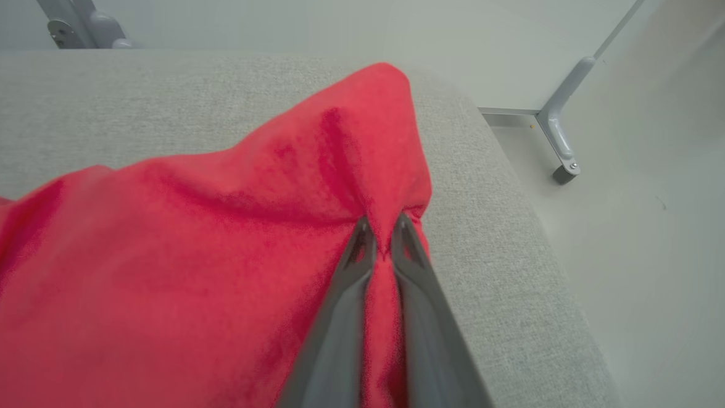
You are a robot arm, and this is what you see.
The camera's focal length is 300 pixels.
The real-world distance between pixel column 493, row 50 and the table at column 132, row 101 is approximately 664 mm.
Judging by eye, the table at column 132, row 101 is 217 mm from the camera.
Along the camera's viewing axis, pixel column 493, row 50 is 636 mm out.
In the real scene, pixel column 518, row 69 and pixel column 601, row 228 are separated by 400 mm, point to point.
